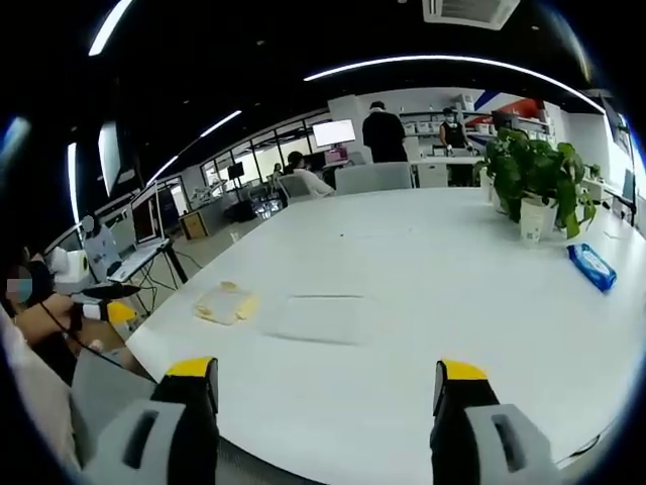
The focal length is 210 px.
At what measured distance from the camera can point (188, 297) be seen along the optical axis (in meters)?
0.533

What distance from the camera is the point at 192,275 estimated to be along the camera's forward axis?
2676mm

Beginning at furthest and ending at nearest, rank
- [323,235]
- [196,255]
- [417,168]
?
[196,255] → [417,168] → [323,235]

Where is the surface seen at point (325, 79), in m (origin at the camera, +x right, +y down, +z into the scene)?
(0.023, -3.650, 3.174)

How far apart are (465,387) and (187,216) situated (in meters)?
5.472

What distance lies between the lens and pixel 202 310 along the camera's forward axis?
0.449 metres

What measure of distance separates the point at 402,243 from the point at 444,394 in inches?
19.57

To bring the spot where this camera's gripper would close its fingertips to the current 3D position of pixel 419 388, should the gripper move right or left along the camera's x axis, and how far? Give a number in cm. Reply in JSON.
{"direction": "right", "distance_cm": 10.1}

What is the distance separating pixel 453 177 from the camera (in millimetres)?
2800

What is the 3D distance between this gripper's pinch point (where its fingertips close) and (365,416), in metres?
0.140

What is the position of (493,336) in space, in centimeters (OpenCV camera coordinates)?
(24.1, 11.1, 21.8)

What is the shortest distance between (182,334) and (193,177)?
651.3cm

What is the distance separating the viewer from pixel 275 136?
5177 millimetres

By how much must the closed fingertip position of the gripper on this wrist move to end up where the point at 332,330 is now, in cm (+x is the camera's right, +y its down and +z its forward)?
(0.2, 5.9, 19.7)

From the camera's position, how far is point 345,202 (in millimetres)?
1053

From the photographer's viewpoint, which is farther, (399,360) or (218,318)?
(218,318)

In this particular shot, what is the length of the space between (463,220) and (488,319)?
42.7cm

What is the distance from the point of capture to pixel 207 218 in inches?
169.01

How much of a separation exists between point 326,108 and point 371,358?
5931 millimetres

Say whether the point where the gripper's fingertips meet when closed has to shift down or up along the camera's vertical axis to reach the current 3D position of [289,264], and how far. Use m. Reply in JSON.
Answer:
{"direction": "up", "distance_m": 0.041}

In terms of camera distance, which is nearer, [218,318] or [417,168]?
[218,318]

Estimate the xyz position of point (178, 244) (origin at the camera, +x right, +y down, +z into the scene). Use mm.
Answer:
(-3967, -410, 4785)

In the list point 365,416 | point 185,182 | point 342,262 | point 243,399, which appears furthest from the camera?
point 185,182

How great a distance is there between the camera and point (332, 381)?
0.796 feet

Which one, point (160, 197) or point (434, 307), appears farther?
point (160, 197)

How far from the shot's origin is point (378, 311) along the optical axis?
338mm

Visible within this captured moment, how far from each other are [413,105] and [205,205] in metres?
5.404
